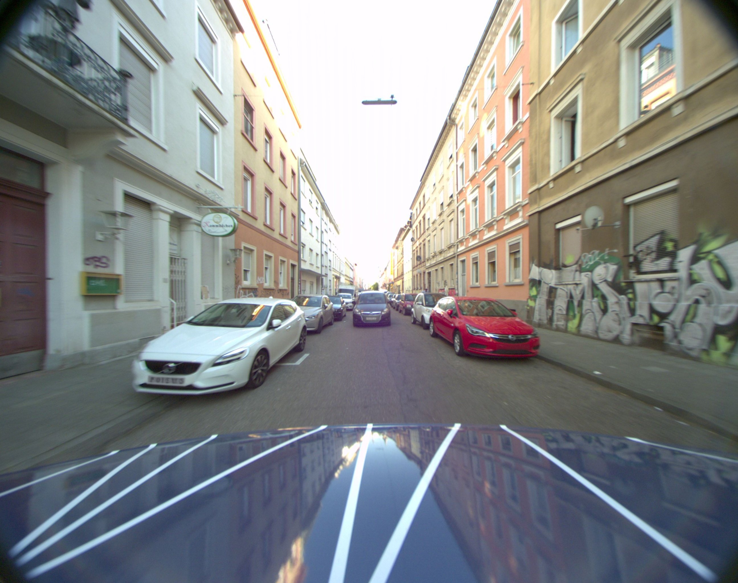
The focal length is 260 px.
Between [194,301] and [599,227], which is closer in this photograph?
[599,227]

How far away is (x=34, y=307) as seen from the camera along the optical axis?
459 cm

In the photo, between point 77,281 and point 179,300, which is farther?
point 179,300

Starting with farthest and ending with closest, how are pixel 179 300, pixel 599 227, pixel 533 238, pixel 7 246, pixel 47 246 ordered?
1. pixel 533 238
2. pixel 179 300
3. pixel 599 227
4. pixel 47 246
5. pixel 7 246

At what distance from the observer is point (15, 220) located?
14.3 ft

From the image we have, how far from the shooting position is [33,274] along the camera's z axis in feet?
15.1

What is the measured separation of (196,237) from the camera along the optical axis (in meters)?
8.29

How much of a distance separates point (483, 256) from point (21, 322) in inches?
638

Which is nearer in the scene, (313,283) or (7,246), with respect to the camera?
(7,246)

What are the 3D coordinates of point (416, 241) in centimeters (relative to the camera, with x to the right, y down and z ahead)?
(650, -743, 3643)

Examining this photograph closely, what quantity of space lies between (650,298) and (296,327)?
818 cm

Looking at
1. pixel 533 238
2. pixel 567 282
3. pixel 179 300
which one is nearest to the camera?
pixel 179 300

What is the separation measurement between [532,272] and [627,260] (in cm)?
354

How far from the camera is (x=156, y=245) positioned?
22.3ft

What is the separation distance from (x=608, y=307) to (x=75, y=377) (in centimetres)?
1190

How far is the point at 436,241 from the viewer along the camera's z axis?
25947mm

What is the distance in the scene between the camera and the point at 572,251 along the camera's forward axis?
8.36 meters

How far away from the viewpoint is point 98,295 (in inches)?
210

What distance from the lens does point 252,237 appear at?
1202cm

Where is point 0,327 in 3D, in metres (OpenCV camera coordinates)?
(-5.97, 0.53, 4.18)

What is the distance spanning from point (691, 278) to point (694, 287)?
187mm

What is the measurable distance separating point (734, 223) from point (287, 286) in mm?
17285

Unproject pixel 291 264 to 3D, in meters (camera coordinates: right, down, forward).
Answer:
(-5.45, -2.05, 17.79)
